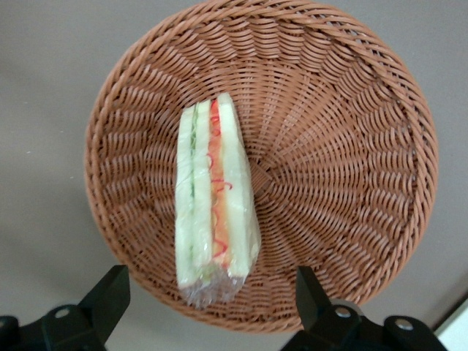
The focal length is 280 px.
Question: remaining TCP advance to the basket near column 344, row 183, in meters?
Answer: About 0.111 meters

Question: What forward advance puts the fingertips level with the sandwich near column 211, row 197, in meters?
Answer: About 0.038 meters

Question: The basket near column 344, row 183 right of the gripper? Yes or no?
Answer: Yes

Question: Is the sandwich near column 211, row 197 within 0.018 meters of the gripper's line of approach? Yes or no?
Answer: No

